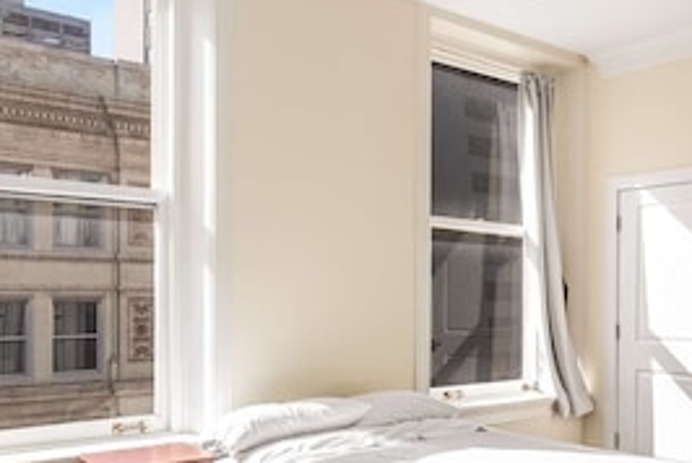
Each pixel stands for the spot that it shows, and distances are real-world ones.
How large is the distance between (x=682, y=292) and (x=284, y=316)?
8.35ft

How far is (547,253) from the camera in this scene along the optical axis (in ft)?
16.5

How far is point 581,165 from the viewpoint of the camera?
17.5ft

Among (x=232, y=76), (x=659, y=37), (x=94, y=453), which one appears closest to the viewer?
(x=94, y=453)

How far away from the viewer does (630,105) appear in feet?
16.9

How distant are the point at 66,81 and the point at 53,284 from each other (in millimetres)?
877

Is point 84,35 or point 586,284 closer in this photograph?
point 84,35

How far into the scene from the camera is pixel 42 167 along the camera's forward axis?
3.35m

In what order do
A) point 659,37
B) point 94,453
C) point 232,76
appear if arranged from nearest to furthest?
point 94,453 < point 232,76 < point 659,37

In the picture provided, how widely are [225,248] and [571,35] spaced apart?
270 centimetres

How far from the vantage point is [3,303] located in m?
3.21

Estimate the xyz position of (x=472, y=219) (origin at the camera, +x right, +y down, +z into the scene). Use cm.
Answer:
(80, -6, 493)

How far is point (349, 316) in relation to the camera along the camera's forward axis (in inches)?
159

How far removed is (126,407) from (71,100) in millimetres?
1370

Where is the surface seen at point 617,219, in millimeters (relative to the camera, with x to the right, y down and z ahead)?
(1793, -64, 5128)

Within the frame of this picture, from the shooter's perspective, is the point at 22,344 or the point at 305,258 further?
the point at 305,258

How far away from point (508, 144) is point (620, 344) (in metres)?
1.51

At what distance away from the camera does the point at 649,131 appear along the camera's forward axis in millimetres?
5005

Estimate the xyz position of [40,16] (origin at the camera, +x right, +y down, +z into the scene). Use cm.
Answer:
(-130, -90, 345)

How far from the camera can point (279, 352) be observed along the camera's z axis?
12.2 ft

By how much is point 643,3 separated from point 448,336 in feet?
7.12

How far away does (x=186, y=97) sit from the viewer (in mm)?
3719

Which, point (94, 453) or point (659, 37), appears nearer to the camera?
point (94, 453)
